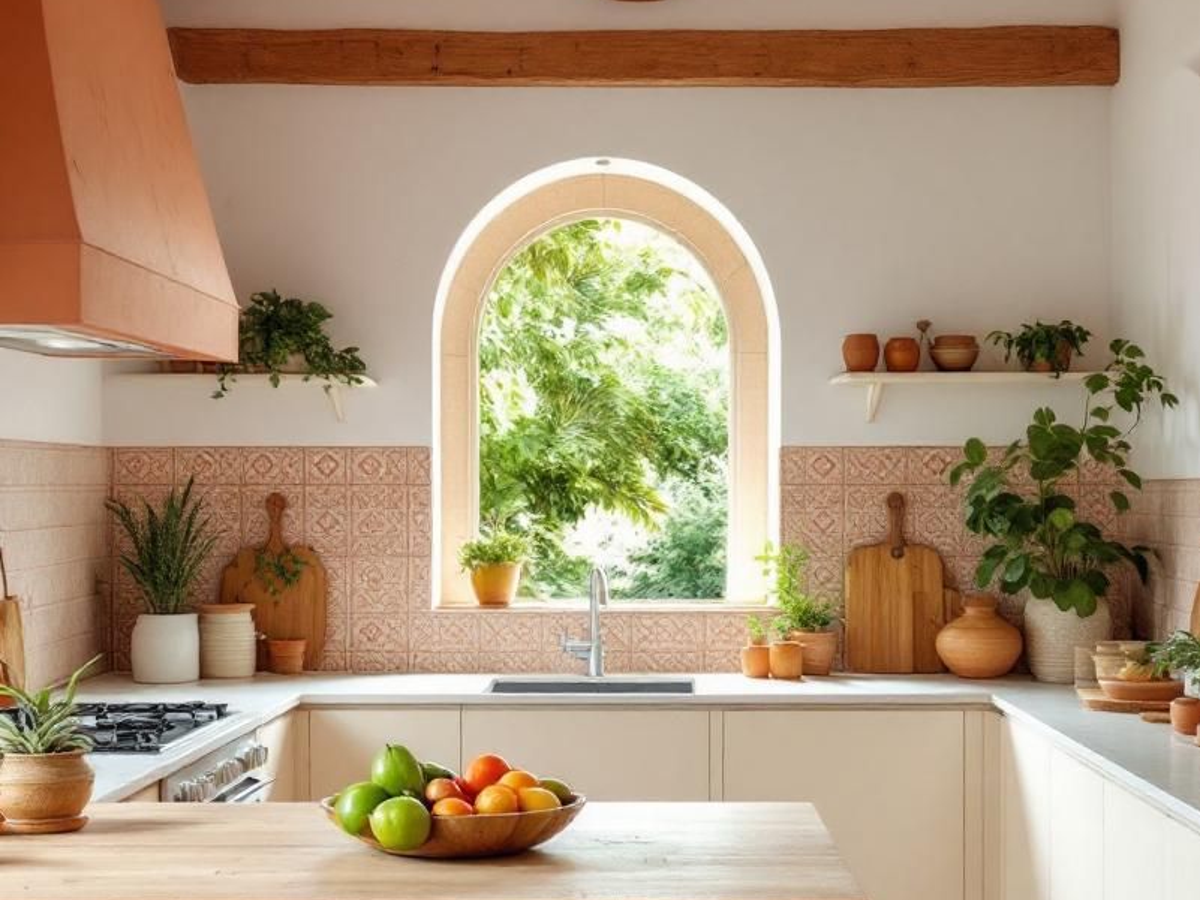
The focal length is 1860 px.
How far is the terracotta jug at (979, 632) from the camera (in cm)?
546.9
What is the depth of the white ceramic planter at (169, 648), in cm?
532.4
